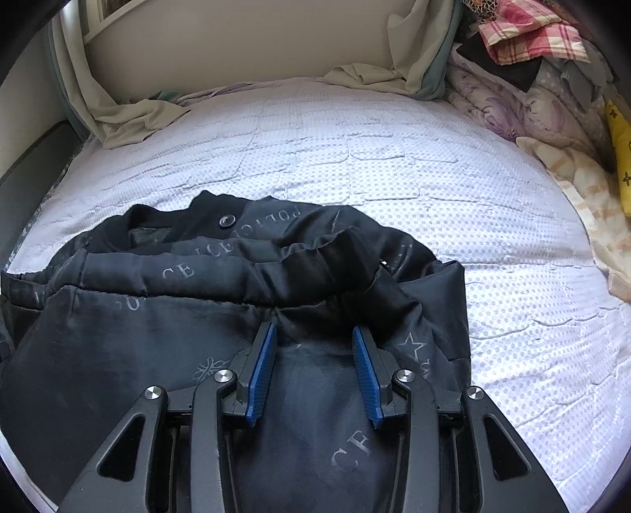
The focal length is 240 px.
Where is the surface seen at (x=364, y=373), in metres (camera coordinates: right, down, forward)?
(0.022, 0.042, 0.089)

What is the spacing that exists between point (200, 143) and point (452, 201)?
0.42m

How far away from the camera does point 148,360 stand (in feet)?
0.34

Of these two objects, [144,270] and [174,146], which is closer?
[144,270]

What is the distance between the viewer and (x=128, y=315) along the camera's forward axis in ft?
0.38

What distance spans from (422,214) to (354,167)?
0.10m

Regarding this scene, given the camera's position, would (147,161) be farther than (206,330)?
Yes

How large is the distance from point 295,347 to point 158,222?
0.21 meters

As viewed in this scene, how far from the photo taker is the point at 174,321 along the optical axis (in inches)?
4.62

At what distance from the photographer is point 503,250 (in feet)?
0.58

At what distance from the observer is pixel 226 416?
0.204 feet

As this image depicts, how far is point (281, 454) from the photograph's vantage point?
0.08 meters

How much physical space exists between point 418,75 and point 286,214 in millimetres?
608

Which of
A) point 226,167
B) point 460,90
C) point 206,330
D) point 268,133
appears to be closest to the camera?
point 206,330

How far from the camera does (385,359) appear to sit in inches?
3.56

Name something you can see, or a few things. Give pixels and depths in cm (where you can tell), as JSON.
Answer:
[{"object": "black button", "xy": [226, 220], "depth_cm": 20.4}, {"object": "black jacket", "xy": [166, 315], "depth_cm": 11.8}, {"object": "pink plaid cloth", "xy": [529, 35]}]

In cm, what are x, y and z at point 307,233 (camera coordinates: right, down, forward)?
(-0.3, -2.6, 17.6)

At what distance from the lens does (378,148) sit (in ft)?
0.94
